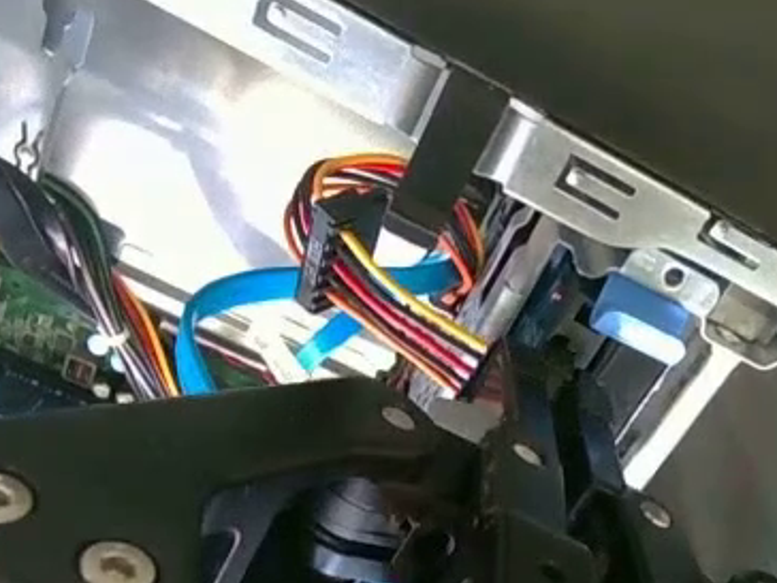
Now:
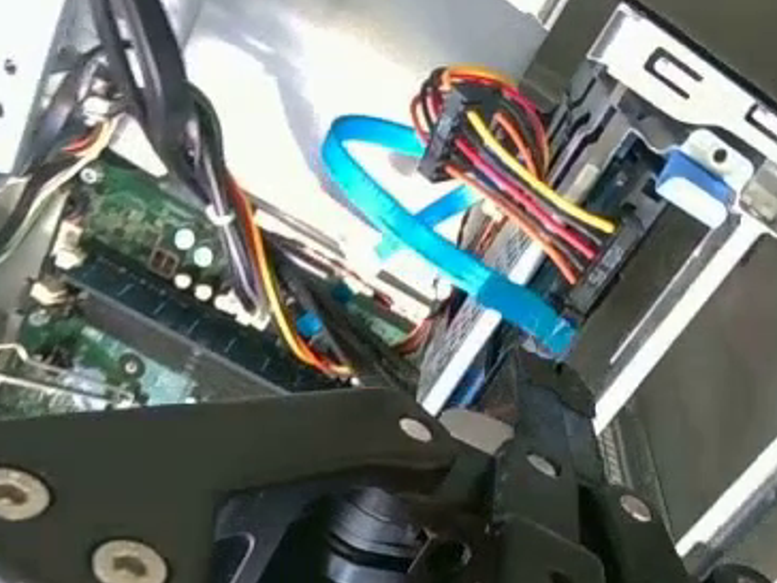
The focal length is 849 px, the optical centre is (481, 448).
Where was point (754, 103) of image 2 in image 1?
[709, 217]
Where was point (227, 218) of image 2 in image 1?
[121, 337]
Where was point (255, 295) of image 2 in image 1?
hidden
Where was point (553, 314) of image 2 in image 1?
hidden
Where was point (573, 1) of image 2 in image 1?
[444, 104]
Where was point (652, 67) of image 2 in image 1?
[564, 181]
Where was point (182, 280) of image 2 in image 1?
[101, 390]
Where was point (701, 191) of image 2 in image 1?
[650, 326]
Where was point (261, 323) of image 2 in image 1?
hidden
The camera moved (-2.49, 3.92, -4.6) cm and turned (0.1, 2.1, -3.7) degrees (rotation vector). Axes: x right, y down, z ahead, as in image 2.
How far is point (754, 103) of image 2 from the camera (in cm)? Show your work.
Match in image 1: (709, 217)
Lens distortion: small
Without the rotation = (709, 217) rotated by (-0.1, -2.1, 3.7) degrees = (690, 235)
Parallax in y = 235 - 103 = 132 px
Pixels from centre = 235 - 448 = -213 px
Depth = (focal length * move down - pixels from centre * move ahead) / parallax = (849 * 3.92 - (-213) * (-4.6)) / 132 = (3328.08 - 979.8) / 132 = 2348.28 / 132 = 17.8 cm
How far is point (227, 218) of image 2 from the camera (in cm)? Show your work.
Match in image 1: (121, 337)
Lens distortion: small
Without the rotation = (121, 337) rotated by (-0.1, -2.1, 3.7) degrees = (92, 312)
Parallax in x = 92 - 227 = -135 px
Pixels from centre = 92 - 481 = -389 px
Depth = (focal length * move right - pixels from centre * move ahead) / parallax = (849 * (-2.49) - (-389) * (-4.6)) / (-135) = (-2114.01 - 1789.4) / (-135) = -3903.41 / (-135) = 28.9 cm
